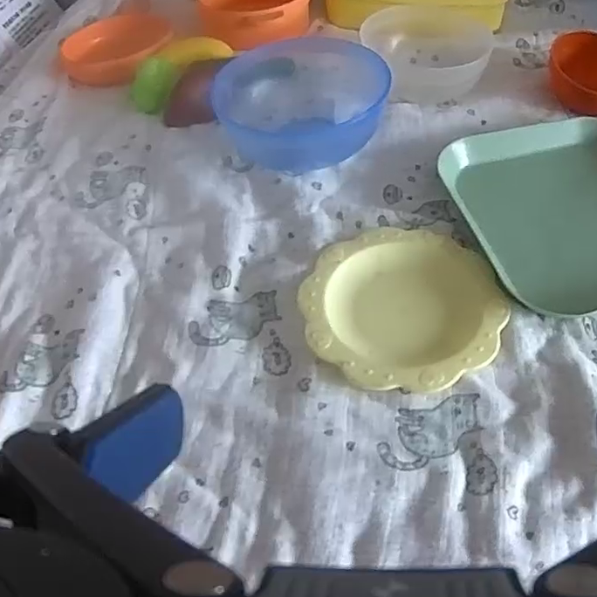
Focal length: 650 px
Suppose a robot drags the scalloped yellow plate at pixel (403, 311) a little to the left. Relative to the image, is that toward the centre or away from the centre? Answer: toward the centre
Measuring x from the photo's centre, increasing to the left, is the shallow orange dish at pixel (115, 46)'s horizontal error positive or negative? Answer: positive
